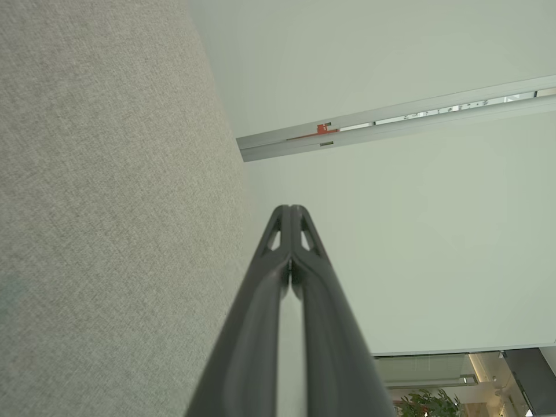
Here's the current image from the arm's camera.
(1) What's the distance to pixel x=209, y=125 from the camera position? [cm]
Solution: Somewhere near 32.1 centimeters.
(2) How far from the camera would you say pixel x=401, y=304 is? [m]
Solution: Depth: 0.970 meters.
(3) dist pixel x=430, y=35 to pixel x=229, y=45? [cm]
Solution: Roughly 43.4 centimeters.
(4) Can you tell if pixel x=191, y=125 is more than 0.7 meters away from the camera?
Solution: no
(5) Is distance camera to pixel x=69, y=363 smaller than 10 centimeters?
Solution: no
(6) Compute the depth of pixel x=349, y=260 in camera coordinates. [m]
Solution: I'd say 0.896 meters.
